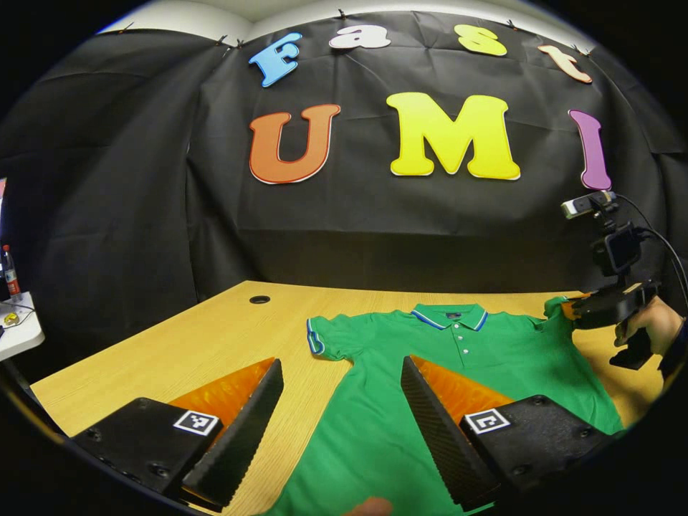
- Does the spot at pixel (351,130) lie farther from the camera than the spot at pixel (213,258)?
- no
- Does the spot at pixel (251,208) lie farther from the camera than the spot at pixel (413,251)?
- yes
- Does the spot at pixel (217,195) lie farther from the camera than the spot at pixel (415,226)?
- yes
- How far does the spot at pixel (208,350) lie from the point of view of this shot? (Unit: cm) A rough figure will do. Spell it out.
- thirty-two centimetres
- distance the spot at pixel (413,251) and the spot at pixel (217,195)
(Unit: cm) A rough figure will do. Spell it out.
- sixty-four centimetres
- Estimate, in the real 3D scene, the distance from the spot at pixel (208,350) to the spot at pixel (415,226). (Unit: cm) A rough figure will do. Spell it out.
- fifty-four centimetres
